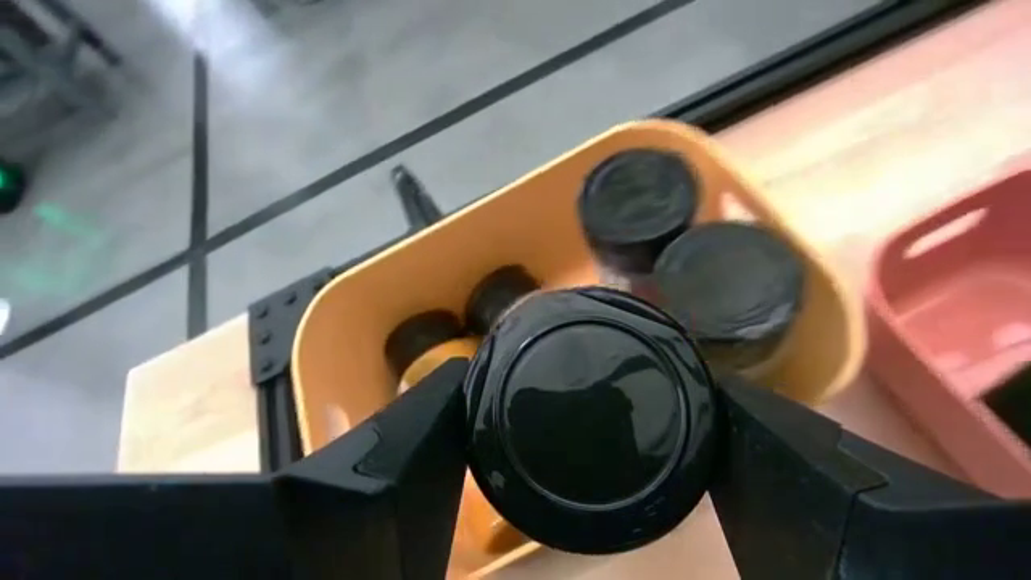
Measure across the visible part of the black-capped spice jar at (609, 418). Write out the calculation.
Physical size ≈ 4.2 cm
Edges: (467, 429), (717, 411)
Size in the image = sqrt((717 - 467)^2 + (429 - 411)^2) = 251 px
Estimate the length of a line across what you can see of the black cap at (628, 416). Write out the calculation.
Physical size ≈ 4.2 cm
Edges: (467, 429), (718, 410)
Size in the image = sqrt((718 - 467)^2 + (429 - 410)^2) = 252 px
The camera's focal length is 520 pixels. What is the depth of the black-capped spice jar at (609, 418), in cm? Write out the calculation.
Depth = focal length * physical size / size in the image = 520 * 4.2 / 251 = 8.7 cm
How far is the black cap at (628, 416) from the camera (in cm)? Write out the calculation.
Depth = focal length * physical size / size in the image = 520 * 4.2 / 252 = 8.7 cm
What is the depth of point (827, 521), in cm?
6.2
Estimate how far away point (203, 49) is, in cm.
263.1
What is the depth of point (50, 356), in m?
1.791
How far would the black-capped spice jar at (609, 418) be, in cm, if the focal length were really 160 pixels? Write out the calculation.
Depth = focal length * physical size / size in the image = 160 * 4.2 / 251 = 2.7 cm
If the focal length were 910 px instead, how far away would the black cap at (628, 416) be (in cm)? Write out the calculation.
Depth = focal length * physical size / size in the image = 910 * 4.2 / 252 = 15.2 cm
